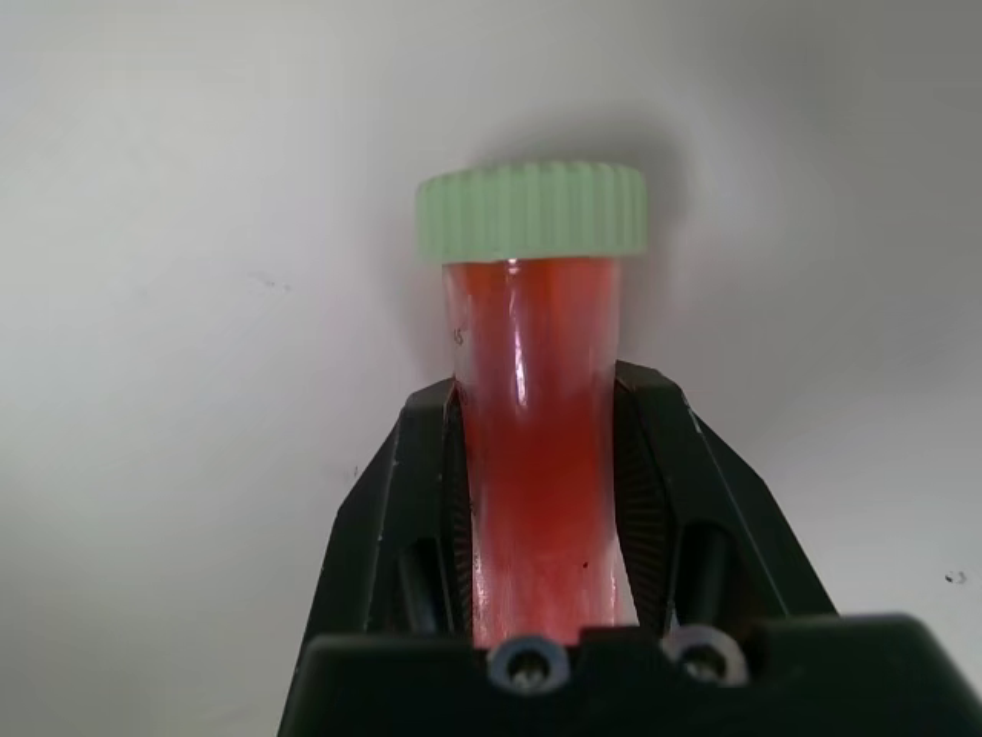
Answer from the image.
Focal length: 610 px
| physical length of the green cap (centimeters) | 3.1 |
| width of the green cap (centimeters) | 1.1 |
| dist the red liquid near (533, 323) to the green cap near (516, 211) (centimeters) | 1.5 |
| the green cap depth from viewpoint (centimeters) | 7.5 |
